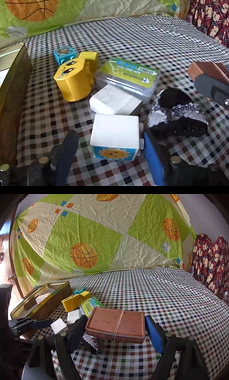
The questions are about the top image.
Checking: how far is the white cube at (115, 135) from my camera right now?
10.7 cm
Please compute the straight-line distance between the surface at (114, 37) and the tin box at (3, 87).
27.4 cm
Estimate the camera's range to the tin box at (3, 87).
12.0 cm
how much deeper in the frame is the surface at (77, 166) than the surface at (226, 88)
2.9 cm
